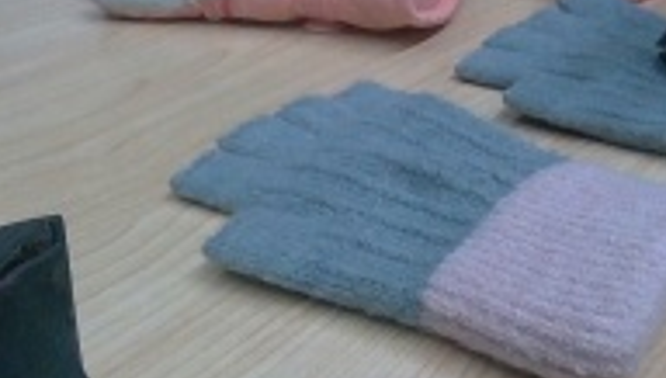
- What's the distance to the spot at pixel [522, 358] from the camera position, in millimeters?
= 168
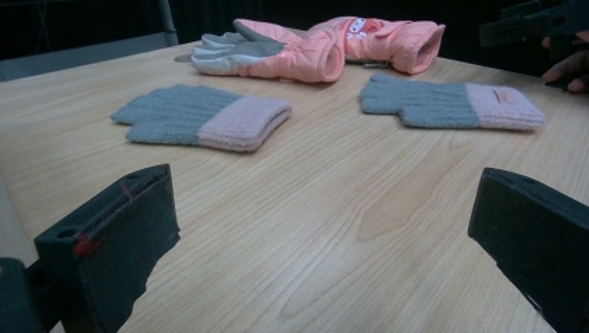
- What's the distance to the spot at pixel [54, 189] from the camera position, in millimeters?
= 204
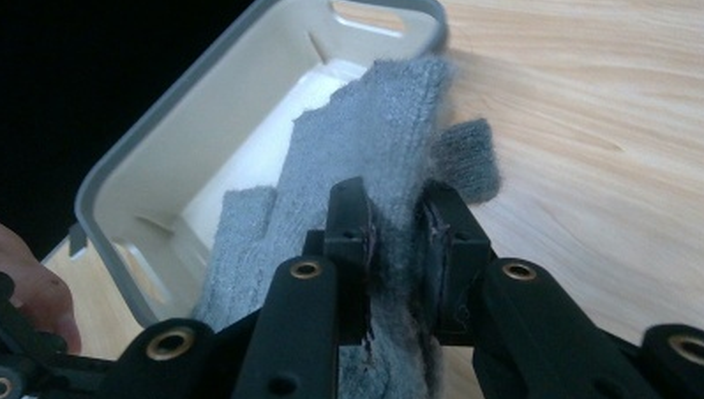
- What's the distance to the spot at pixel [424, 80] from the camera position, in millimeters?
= 97
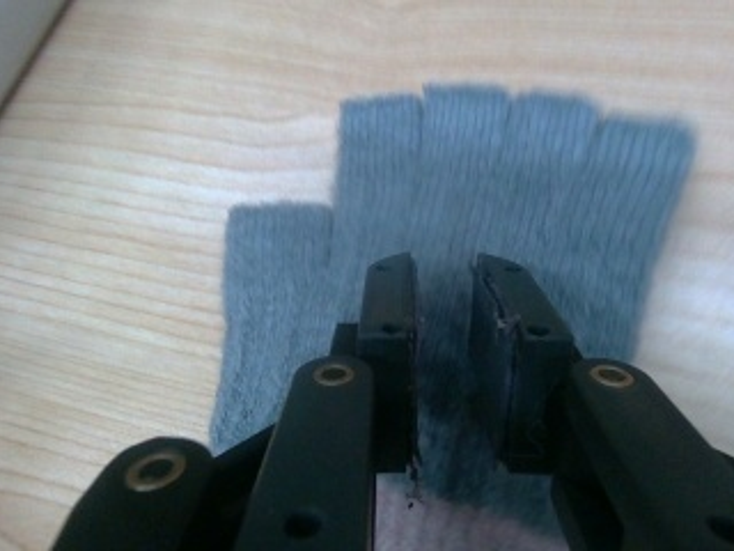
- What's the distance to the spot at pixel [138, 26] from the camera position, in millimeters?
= 195
